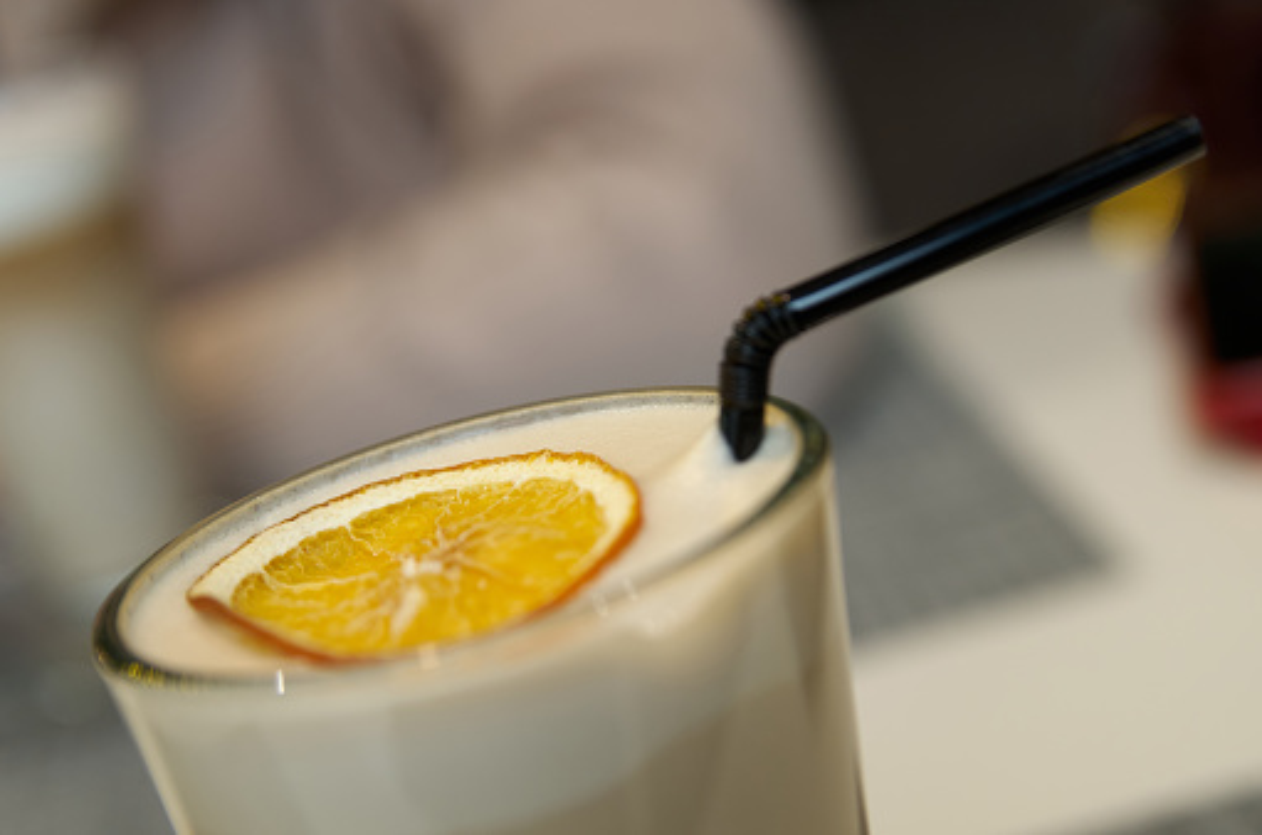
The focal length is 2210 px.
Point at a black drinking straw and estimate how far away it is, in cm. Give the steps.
Position in the image: (927, 260)
Edges: (719, 379), (1194, 122)
Size in the image = sqrt((1194 - 719)**2 + (379 - 122)**2) = 540 px
True size ~ 5.8 cm
Distance = focal length * true size / size in the image = 2210 * 5.8 / 540 = 23.7 cm
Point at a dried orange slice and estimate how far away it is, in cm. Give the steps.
Position in the image: (426, 557)
Edges: (198, 606), (638, 502)
Size in the image = sqrt((638 - 198)**2 + (606 - 502)**2) = 452 px
True size ~ 4.7 cm
Distance = focal length * true size / size in the image = 2210 * 4.7 / 452 = 23.0 cm
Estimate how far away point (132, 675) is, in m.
0.224
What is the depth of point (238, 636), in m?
0.228
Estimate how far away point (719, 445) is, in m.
0.240
